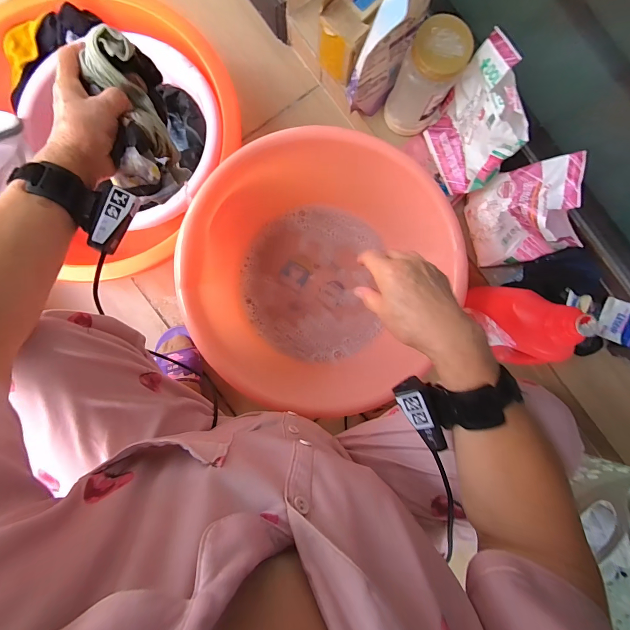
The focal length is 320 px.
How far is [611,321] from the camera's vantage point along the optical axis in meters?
0.634

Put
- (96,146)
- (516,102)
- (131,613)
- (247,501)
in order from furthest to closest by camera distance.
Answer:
(516,102) → (96,146) → (247,501) → (131,613)

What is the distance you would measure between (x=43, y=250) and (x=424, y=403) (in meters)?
0.381

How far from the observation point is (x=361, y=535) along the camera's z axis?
0.759 ft

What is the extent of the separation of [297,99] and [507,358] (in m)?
0.737

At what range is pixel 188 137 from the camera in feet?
2.076

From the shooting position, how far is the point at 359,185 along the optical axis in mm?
633

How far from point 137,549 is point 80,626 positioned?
0.153 ft

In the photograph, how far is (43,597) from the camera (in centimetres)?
14.3

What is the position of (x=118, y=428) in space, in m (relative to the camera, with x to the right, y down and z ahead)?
(-0.216, 0.125, 0.356)

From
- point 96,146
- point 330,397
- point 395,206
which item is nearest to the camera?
point 96,146

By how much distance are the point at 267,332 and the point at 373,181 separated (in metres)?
0.374

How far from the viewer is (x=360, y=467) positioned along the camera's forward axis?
312mm

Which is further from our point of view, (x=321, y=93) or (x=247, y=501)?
(x=321, y=93)

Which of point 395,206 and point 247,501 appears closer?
point 247,501

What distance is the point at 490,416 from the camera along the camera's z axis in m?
0.278

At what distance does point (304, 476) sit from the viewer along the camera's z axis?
268 mm

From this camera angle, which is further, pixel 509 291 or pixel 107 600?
pixel 509 291

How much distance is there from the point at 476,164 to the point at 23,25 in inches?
33.16

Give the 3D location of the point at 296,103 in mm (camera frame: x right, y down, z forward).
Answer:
(-42, -484, 745)

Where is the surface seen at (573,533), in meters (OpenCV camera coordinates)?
(0.215, 0.182, 0.269)

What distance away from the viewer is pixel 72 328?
347 millimetres

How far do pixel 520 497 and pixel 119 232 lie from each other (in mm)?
460
